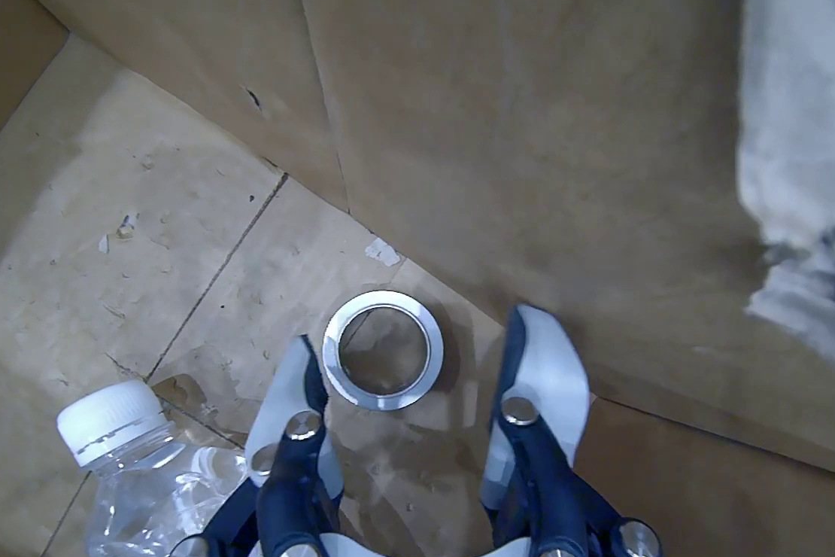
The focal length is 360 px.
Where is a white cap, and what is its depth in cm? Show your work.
Pixel: (112, 415)
Endpoints: (96, 392), (123, 444)
Size in pixels = √((123 − 96)² + (444 − 392)²) = 59 px
True size ≈ 2.0 cm
Depth = focal length × true size / size in pixels = 360 × 2.0 / 59 = 12.2 cm
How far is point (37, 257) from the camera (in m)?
0.144
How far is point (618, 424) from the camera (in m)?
0.164
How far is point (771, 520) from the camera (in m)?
0.091
